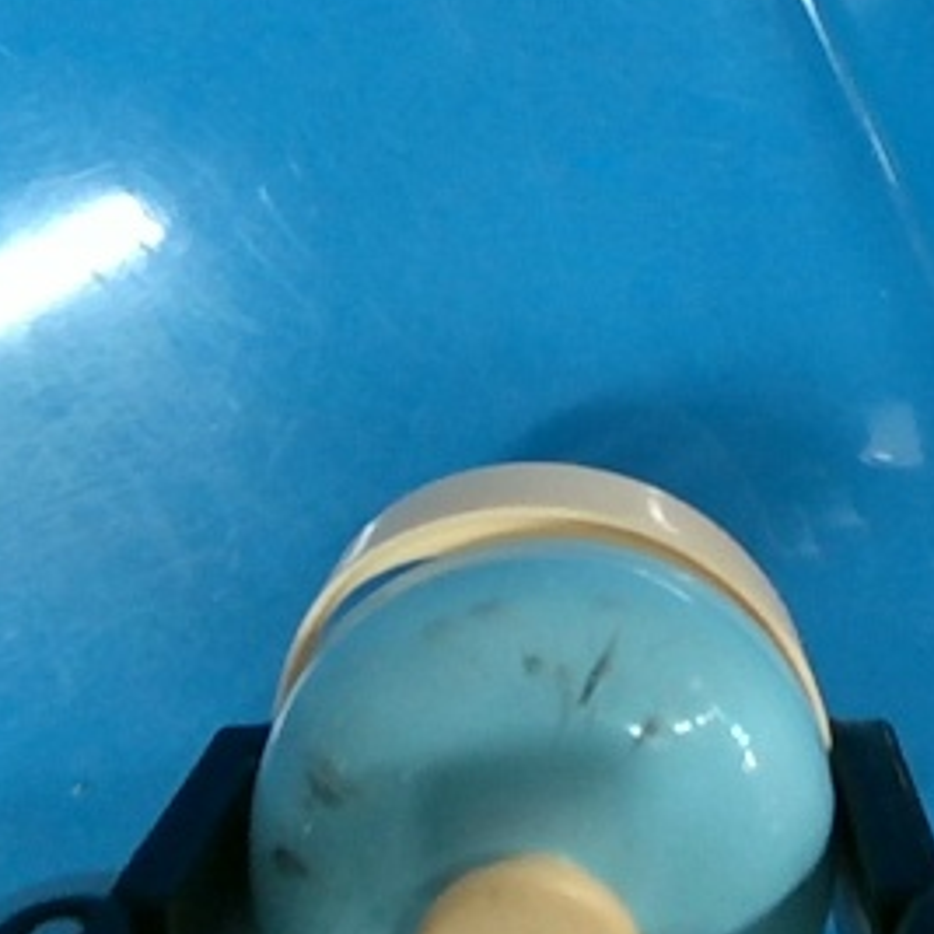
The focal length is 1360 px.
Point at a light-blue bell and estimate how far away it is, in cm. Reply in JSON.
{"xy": [547, 823], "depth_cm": 11.6}
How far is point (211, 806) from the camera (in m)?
0.135
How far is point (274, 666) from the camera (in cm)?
17.8
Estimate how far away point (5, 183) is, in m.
0.171
